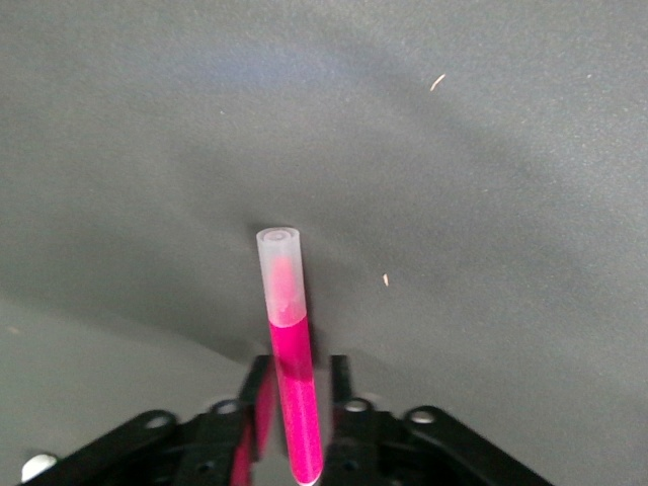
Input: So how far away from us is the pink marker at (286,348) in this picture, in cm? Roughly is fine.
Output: approximately 15 centimeters
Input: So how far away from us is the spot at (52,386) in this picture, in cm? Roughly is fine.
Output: approximately 19 centimeters
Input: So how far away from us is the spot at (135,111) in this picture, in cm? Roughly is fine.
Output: approximately 13 centimeters
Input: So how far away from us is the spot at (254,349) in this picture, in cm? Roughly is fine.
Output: approximately 17 centimeters
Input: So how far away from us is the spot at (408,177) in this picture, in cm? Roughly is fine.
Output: approximately 14 centimeters
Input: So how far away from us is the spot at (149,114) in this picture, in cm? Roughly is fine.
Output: approximately 13 centimeters
